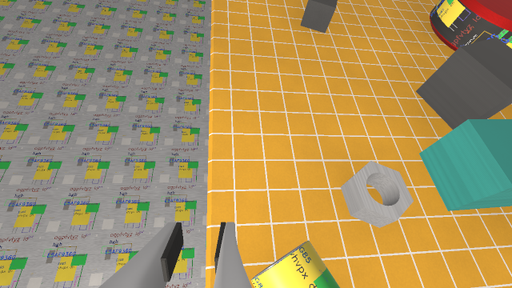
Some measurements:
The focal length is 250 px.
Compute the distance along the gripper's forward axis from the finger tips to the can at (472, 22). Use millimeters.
About 133 millimeters
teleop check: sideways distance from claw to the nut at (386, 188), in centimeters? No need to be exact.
Right by 9 centimeters
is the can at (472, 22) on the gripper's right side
Yep
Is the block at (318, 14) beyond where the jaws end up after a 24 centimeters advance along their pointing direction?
Nope
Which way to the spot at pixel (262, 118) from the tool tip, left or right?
Right
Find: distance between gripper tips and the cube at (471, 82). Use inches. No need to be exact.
About 7 inches
